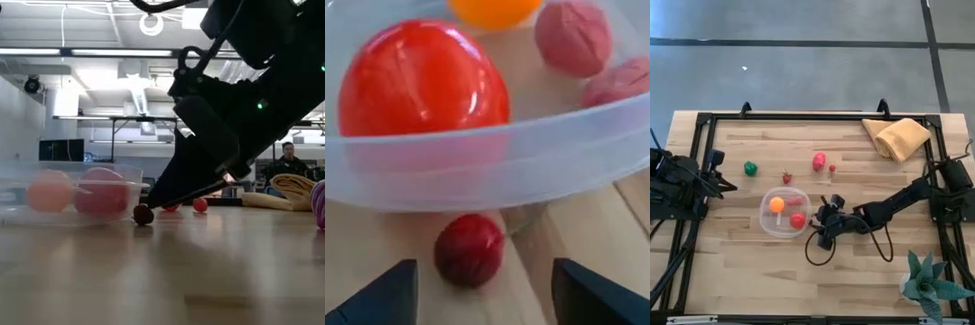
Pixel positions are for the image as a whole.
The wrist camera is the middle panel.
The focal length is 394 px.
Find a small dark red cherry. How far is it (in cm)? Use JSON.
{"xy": [470, 250], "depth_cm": 12.5}
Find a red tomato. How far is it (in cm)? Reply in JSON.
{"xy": [420, 79], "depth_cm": 11.1}
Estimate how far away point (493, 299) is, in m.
0.129
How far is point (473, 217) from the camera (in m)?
0.133
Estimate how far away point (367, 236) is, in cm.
14.3
